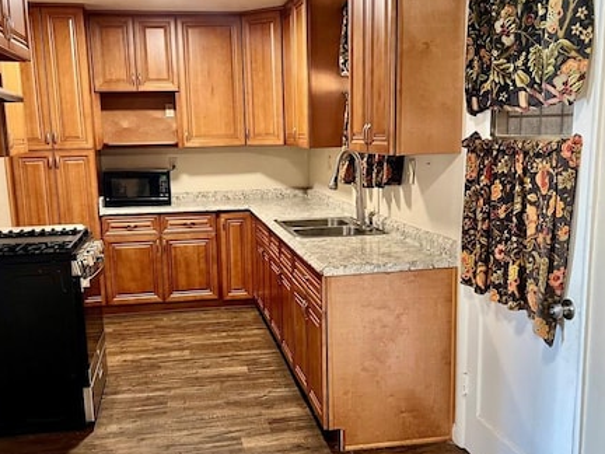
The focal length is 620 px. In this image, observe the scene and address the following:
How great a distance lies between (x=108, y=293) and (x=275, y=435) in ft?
8.18

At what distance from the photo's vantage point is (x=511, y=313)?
241cm

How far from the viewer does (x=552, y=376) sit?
2.17 meters

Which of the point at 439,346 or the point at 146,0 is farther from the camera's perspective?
the point at 146,0

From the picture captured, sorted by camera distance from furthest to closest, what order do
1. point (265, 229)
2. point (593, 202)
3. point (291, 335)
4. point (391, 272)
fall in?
point (265, 229)
point (291, 335)
point (391, 272)
point (593, 202)

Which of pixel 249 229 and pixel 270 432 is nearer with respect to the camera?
pixel 270 432

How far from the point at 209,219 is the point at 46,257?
2161 mm

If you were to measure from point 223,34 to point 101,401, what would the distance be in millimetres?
3056

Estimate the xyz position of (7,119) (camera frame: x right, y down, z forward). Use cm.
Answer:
(-166, -60, 349)

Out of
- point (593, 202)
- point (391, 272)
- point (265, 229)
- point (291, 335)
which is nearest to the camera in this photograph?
point (593, 202)

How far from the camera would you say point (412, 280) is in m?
2.78

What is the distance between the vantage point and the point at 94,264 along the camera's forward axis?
3.21 meters

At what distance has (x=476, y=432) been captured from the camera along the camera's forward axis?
2717mm

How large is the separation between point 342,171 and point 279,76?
1426 millimetres

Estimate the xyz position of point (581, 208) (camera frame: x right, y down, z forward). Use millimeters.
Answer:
(864, -56, 1956)

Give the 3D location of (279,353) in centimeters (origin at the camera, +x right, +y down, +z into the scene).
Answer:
(-16, 85, 412)

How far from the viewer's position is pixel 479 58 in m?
2.50

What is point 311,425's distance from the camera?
309 cm

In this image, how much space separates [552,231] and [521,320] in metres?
0.46

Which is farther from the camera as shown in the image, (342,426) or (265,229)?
(265,229)

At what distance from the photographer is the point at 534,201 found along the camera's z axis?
6.93 feet

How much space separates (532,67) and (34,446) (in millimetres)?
2703

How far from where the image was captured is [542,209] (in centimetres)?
207
